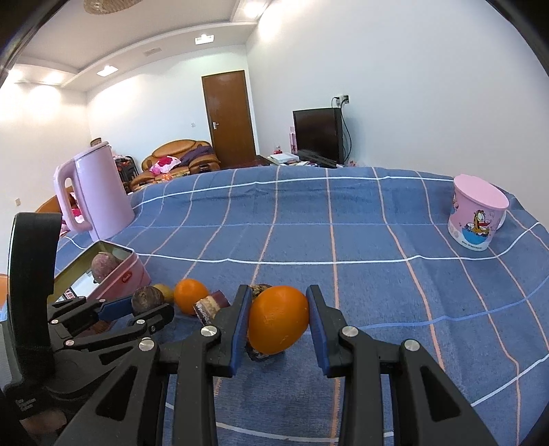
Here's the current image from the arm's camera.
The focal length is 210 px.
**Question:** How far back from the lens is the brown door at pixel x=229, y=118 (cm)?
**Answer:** ~369.5 cm

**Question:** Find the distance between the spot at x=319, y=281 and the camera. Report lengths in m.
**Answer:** ~0.212 m

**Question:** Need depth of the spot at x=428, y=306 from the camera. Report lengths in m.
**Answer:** ~0.152 m

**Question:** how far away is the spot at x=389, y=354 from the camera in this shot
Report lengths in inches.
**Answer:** ~2.5 in

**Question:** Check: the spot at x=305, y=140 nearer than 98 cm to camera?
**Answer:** no

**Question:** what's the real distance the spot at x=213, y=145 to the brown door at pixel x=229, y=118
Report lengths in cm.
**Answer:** ~64.2 cm

